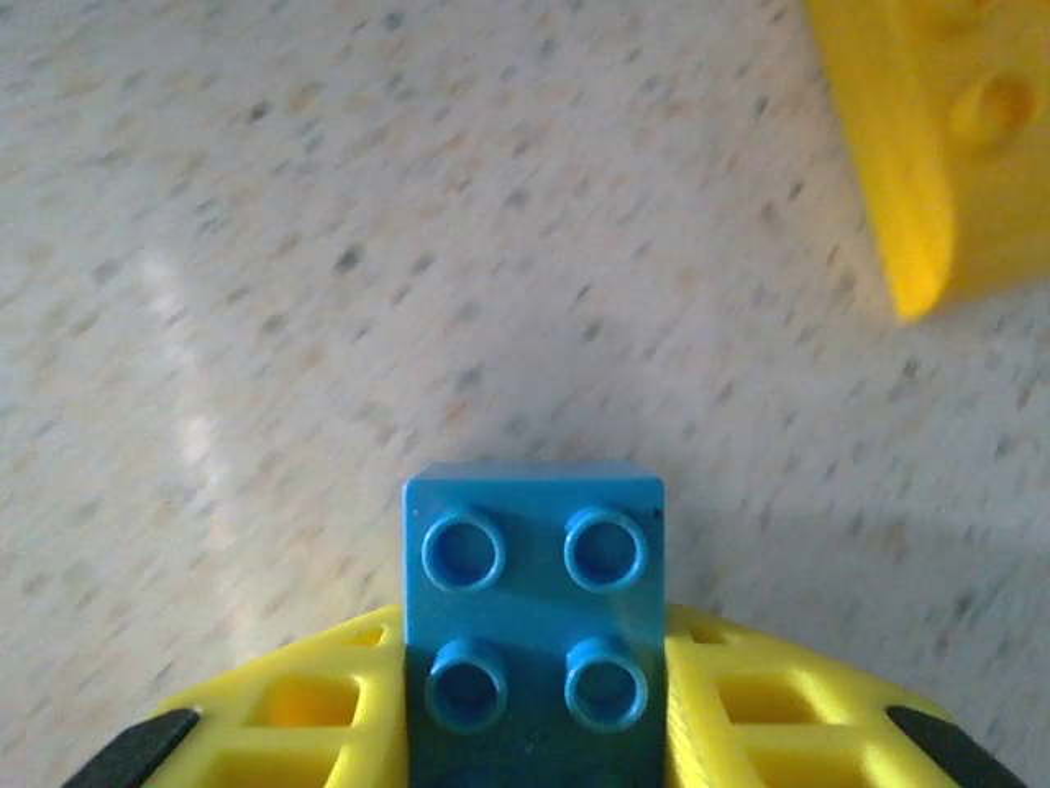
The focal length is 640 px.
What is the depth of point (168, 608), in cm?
10.5
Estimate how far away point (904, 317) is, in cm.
10.2
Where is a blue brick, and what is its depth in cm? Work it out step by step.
Pixel: (534, 562)
Endpoints: (406, 625), (663, 625)
Span in pixels = 663 - 406 = 257 px
True span ~ 3.0 cm
Distance from the camera = focal length * true span / span in pixels = 640 * 3.0 / 257 = 7.5 cm
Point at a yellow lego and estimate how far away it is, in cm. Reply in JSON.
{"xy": [939, 81], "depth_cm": 8.2}
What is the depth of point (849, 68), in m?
0.095
